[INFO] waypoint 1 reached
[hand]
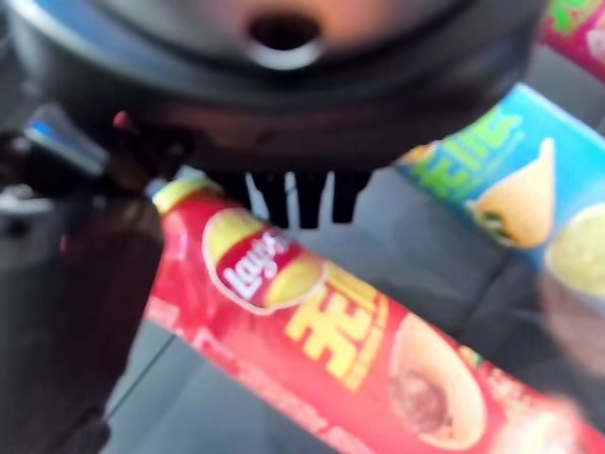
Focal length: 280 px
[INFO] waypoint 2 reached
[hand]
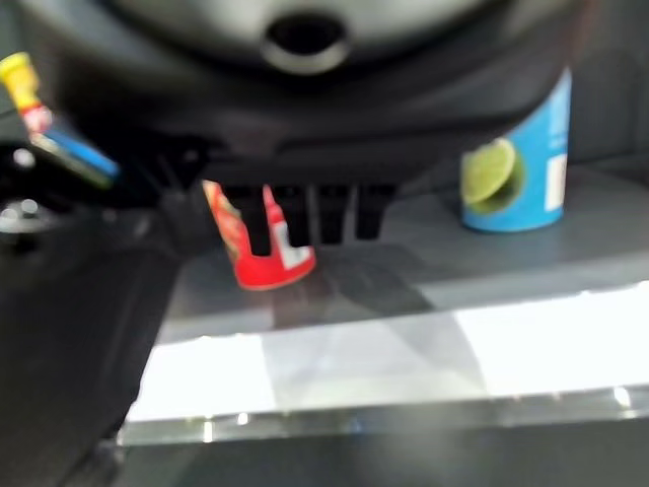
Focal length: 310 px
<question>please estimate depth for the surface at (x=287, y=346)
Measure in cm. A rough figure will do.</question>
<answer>15 centimetres.</answer>
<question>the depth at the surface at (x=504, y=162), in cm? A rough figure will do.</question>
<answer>21 centimetres.</answer>
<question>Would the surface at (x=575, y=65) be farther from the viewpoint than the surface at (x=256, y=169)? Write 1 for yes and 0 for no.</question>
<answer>1</answer>
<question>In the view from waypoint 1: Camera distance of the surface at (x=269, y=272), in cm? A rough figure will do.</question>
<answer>11 centimetres.</answer>
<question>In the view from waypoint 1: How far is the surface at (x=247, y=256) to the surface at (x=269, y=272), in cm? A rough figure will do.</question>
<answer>1 centimetre.</answer>
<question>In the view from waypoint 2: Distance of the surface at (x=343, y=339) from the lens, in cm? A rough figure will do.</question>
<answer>14 centimetres.</answer>
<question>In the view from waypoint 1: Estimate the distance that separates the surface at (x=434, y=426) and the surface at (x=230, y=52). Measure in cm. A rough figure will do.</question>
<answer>12 centimetres.</answer>
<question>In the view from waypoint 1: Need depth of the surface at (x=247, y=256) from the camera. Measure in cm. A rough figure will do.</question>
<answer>11 centimetres.</answer>
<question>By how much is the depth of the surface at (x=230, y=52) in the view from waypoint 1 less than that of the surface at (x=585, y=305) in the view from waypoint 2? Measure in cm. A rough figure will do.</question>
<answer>7 centimetres.</answer>
